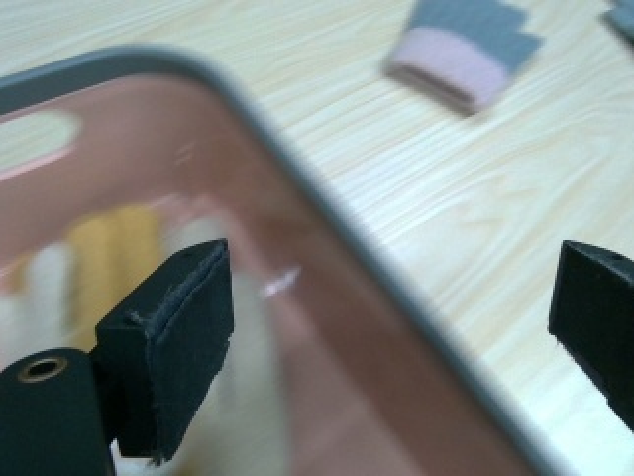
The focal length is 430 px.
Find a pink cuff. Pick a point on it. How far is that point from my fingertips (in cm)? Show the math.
Where the fingertips would meet: at (391, 266), depth ≈ 11.4 cm
Pink cuff: at (436, 58), depth ≈ 30.8 cm
Forward = object depth − fingertip depth = 30.8 − 11.4 = 19.4 cm
Right of the fingertips ≈ 4.9 cm
Down from the fingertips ≈ -13.6 cm
Total distance = √(forward² + right² + down²) = √(19.4² + 4.9² + (-13.6)²) = 24.2 cm
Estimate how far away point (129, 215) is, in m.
0.19
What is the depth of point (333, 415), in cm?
19.5
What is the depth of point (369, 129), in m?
0.29
